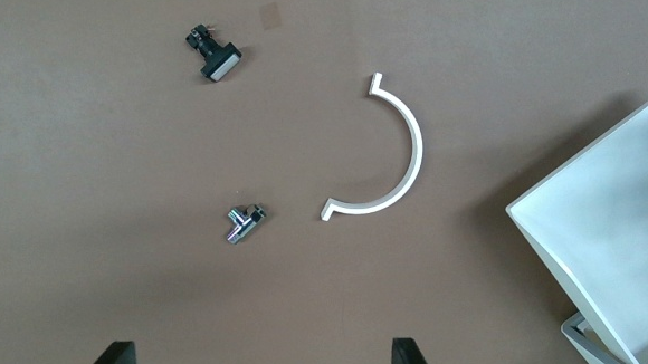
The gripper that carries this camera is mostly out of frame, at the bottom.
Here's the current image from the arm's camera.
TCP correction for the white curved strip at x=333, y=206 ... right by 60 millimeters, then up by 2 millimeters
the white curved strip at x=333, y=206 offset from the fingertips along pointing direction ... 390 millimeters
